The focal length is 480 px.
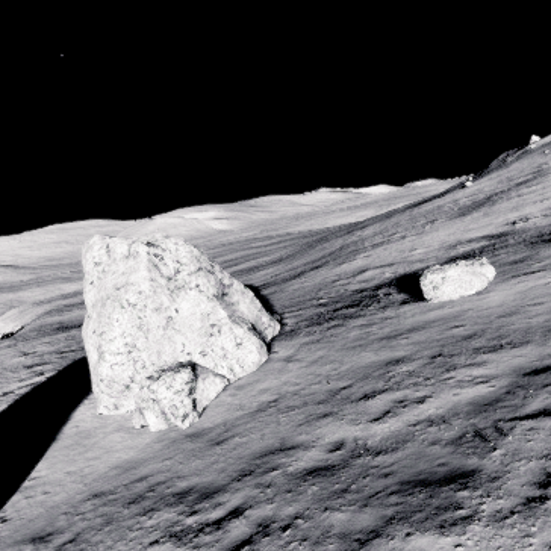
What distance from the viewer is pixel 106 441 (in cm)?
1582

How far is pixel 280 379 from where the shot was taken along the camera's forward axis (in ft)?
50.4

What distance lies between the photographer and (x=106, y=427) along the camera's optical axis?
662 inches

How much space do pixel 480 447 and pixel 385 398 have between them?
10.9 feet

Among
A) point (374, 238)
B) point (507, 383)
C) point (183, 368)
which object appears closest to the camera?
point (507, 383)

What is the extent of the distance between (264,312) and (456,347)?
752 cm

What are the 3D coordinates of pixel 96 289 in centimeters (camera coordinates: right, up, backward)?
(-636, -47, -1755)

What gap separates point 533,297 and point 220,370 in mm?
10161

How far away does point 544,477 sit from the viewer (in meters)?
7.00

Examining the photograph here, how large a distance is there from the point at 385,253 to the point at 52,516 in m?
25.3

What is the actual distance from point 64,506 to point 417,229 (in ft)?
104

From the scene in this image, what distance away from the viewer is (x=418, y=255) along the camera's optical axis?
28.4 m

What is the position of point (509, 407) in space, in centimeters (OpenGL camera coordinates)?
(441, -247, -917)

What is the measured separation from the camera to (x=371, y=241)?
4068 centimetres

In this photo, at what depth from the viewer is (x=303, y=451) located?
1039cm

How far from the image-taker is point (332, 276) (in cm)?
3136

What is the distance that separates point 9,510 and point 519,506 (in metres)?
12.8

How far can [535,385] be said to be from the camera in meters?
9.69

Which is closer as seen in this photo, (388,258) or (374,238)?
(388,258)

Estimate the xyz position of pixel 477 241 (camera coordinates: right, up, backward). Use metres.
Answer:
(11.40, 1.95, -26.82)

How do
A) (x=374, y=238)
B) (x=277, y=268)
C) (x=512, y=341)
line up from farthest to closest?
(x=277, y=268)
(x=374, y=238)
(x=512, y=341)

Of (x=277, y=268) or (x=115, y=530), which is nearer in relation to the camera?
(x=115, y=530)

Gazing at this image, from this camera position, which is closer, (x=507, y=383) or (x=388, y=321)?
(x=507, y=383)
